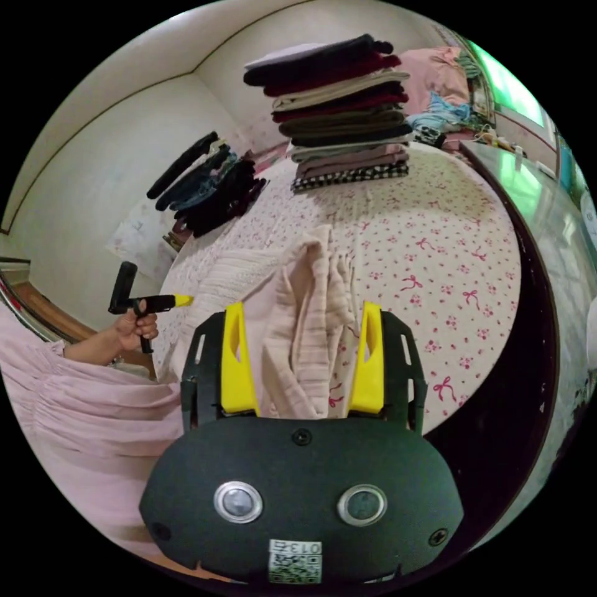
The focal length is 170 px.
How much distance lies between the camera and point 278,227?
1.585ft

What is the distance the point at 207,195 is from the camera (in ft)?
1.998

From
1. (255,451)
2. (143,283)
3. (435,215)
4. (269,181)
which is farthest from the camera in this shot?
(143,283)

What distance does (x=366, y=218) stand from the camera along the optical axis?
1.147 feet

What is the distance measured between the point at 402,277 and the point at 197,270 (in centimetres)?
67.4

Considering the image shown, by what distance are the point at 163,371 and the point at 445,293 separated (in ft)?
2.351

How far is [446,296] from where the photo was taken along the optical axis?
0.205 metres

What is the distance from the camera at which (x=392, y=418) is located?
0.053 m

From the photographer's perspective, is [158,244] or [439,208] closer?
[439,208]

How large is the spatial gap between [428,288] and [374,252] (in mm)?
118

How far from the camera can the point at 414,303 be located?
225mm

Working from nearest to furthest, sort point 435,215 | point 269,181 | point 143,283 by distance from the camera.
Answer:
1. point 435,215
2. point 269,181
3. point 143,283

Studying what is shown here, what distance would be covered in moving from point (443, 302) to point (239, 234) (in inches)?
24.63

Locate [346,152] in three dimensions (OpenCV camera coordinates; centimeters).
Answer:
(14.0, -44.8, 39.0)

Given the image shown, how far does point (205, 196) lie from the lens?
24.18 inches

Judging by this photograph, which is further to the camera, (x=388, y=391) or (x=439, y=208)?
(x=439, y=208)

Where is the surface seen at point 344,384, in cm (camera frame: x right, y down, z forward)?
(6.3, 10.9, 21.9)

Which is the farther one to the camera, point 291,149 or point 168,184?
point 168,184

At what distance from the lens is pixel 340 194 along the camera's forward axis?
439 mm

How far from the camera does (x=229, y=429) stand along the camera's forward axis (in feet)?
0.149

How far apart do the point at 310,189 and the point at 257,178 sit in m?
0.429

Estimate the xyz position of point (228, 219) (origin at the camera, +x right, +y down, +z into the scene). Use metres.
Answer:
(-0.322, -0.386, 0.709)

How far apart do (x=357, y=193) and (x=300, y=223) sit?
0.184 metres
